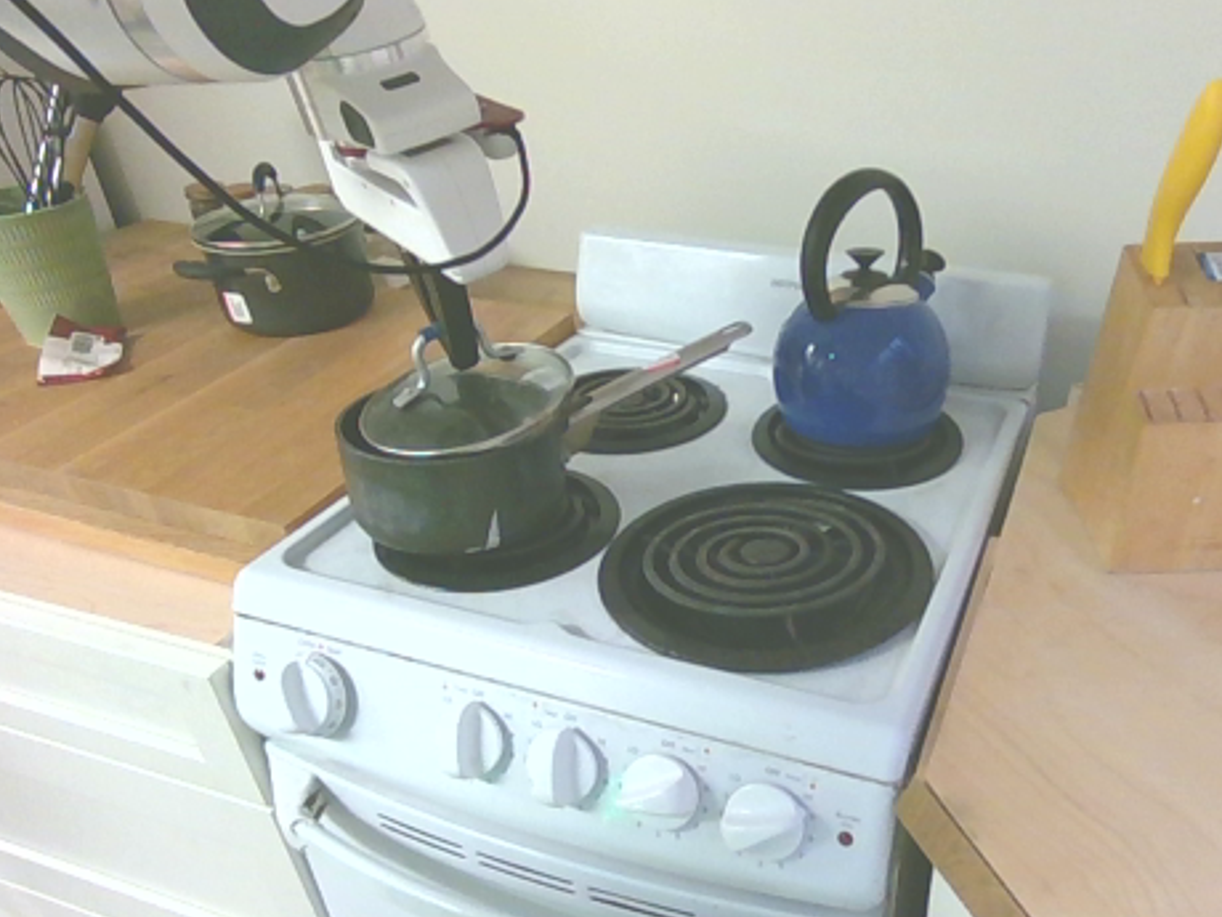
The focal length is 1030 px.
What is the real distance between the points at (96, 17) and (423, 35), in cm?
16.8
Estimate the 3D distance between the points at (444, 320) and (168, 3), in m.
0.255
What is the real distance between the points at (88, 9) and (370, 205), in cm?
20.2
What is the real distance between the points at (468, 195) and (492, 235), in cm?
2.6
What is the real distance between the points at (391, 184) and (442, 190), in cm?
7.3
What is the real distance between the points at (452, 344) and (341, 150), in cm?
14.1
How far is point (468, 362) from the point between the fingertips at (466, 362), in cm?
0.9
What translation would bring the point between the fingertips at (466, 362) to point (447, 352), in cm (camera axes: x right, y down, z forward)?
-0.9, -0.5, -1.4
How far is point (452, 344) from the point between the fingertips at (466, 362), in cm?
2.7
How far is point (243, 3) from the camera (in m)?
0.474
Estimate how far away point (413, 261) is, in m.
0.687
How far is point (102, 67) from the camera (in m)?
0.518
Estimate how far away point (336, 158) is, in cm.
69.2
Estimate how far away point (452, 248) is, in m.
0.593
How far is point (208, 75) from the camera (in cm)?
51.2
